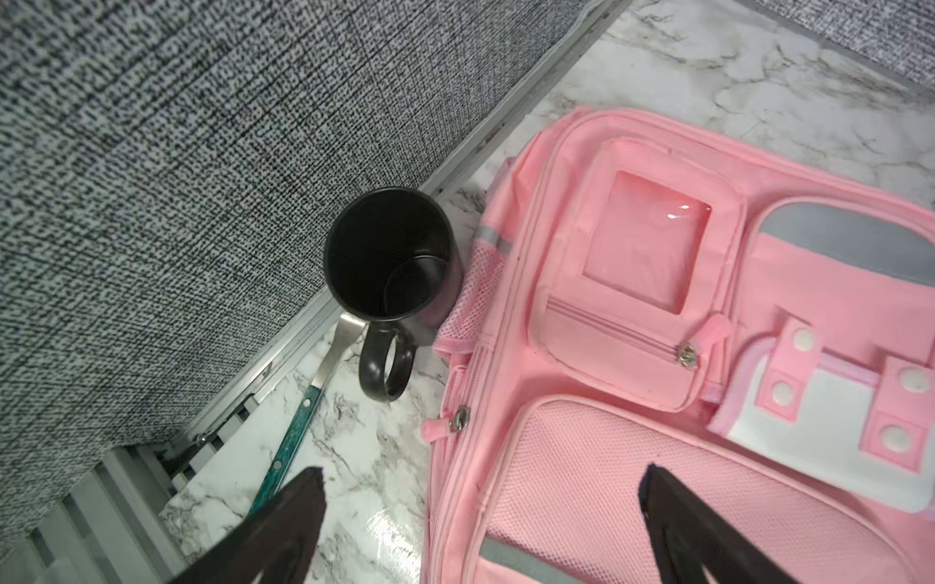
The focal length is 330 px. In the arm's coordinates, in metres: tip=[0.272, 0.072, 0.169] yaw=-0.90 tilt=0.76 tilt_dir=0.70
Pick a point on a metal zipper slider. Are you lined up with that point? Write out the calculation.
Metal zipper slider: at (457, 419)
Going straight down, the gripper lands at: (477, 442)
Gap right in the image ≈ -0.012 m
Gap up in the image ≈ 0.011 m
Image right, in the arm's axes = (cos(yaw), sin(yaw)) = (cos(-0.90), sin(-0.90)) = (0.622, -0.783)
Image up, in the arm's axes = (-sin(yaw), cos(yaw)) = (0.783, 0.622)
Move = gap right × image right + gap up × image up = -0.012 × (0.622, -0.783) + 0.011 × (0.783, 0.622) = (0.001, 0.016) m
New position = tip + move = (0.272, 0.072) + (0.001, 0.016) = (0.273, 0.088) m
Length of the move = √(0.001² + 0.016²) = 0.016 m
Lined up (within 0.02 m)? 0.016 < 0.02, so yes
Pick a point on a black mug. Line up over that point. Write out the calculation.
Black mug: at (389, 257)
Going straight down, the gripper lands at: (477, 442)
Gap right in the image ≈ -0.068 m
Gap up in the image ≈ 0.120 m
Image right, in the arm's axes = (cos(yaw), sin(yaw)) = (cos(-0.90), sin(-0.90)) = (0.622, -0.783)
Image up, in the arm's axes = (-sin(yaw), cos(yaw)) = (0.783, 0.622)
Move = gap right × image right + gap up × image up = -0.068 × (0.622, -0.783) + 0.120 × (0.783, 0.622) = (0.052, 0.128) m
New position = tip + move = (0.272, 0.072) + (0.052, 0.128) = (0.324, 0.200) m
Length of the move = √(0.052² + 0.128²) = 0.138 m
Lined up to begin with (within 0.02 m)? 0.138 ≥ 0.02, so no
